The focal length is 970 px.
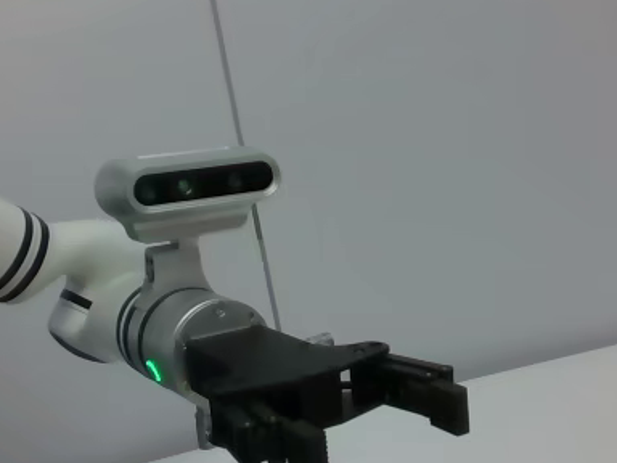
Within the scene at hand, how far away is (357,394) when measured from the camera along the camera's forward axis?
45.8 cm

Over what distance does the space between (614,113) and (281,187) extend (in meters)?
0.32

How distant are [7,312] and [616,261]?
1.849 feet

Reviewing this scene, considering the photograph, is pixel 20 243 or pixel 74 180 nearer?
pixel 20 243

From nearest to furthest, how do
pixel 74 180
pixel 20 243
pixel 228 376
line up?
pixel 228 376, pixel 20 243, pixel 74 180

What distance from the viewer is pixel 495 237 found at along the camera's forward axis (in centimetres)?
91.5

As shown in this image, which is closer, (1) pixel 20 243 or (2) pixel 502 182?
(1) pixel 20 243

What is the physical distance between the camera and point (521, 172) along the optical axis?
911 millimetres

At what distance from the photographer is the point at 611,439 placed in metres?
0.71

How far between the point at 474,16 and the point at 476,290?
252mm

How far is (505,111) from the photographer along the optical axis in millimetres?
902

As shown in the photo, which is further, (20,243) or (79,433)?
(79,433)

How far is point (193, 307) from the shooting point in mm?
517

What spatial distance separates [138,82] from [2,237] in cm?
30.5

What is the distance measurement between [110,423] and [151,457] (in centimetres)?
4.9

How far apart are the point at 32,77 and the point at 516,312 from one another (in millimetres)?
489

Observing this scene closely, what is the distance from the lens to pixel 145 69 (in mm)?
840

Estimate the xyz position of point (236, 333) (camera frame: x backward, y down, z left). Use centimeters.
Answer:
(-50.5, 5.3, 3.7)

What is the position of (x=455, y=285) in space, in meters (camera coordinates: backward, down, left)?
(-0.916, 0.051, -0.138)

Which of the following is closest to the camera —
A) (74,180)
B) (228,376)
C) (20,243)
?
(228,376)

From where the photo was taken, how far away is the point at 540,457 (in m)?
0.70

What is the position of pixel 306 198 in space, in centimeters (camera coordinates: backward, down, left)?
(-88.3, -3.0, 0.2)

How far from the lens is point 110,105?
840mm
